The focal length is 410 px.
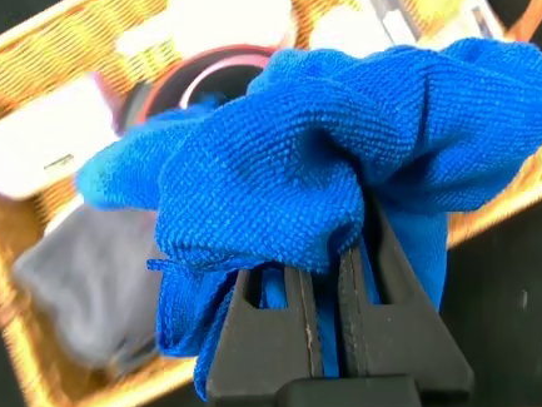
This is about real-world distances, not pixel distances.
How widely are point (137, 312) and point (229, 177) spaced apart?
244 mm

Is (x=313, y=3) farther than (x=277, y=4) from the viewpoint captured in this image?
Yes

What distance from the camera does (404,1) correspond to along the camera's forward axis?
1.090 ft

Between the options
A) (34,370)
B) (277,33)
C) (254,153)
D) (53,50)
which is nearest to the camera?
(254,153)

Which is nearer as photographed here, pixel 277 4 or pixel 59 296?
pixel 59 296

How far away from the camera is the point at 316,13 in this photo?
1.165 feet

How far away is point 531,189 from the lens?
9.98 inches

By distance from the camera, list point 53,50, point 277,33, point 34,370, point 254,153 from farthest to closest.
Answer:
1. point 53,50
2. point 277,33
3. point 34,370
4. point 254,153

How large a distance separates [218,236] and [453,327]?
28.9 centimetres

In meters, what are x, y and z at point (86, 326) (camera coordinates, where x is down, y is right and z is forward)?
(0.085, -0.128, 0.284)

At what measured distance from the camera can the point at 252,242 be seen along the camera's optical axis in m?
0.079

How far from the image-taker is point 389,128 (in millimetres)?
80

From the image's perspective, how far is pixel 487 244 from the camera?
316 millimetres

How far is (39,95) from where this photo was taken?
0.376 metres

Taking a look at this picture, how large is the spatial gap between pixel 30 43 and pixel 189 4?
0.135 metres

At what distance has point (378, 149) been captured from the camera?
0.081 meters

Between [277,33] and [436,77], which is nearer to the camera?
[436,77]

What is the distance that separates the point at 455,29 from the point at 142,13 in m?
0.258

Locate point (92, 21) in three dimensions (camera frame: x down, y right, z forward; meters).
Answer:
(-0.153, -0.151, 0.338)

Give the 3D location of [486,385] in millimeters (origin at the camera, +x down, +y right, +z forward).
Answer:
(135, 161, 300)

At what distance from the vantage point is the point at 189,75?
293mm

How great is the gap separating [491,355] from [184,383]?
24.0cm

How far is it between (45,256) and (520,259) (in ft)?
1.152
